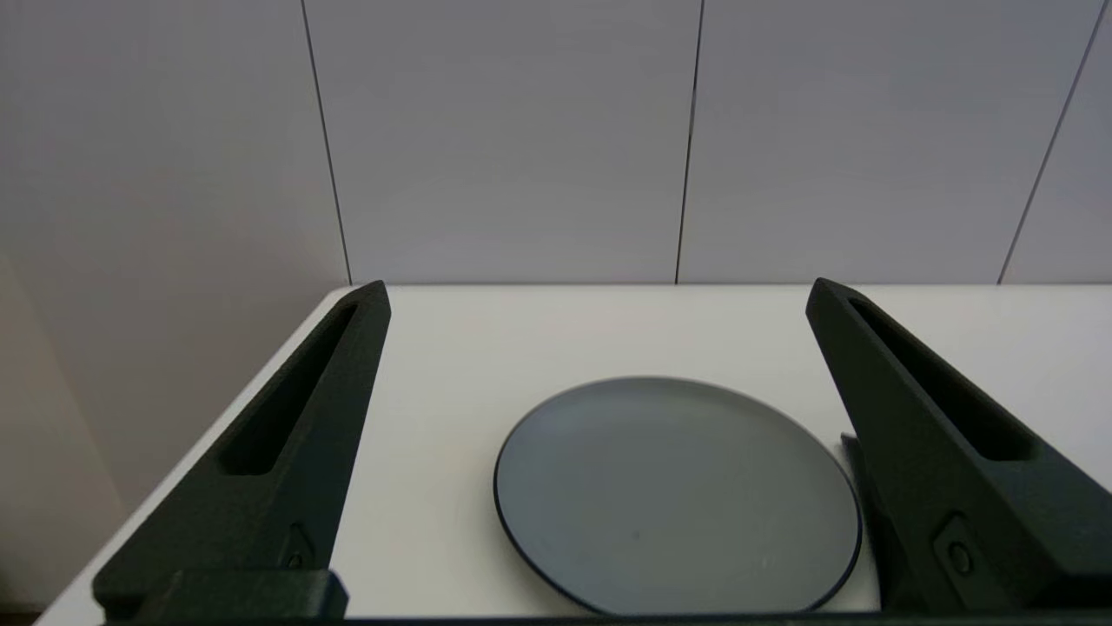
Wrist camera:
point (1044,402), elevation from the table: 0.000 m
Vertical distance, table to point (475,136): 0.179 m
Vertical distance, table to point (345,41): 0.273 m
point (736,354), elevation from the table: 0.000 m
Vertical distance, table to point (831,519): 0.017 m
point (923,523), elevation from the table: 0.208 m
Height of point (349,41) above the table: 0.273 m
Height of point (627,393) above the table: 0.019 m
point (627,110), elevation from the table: 0.205 m
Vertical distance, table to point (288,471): 0.223 m
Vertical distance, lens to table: 0.273 m
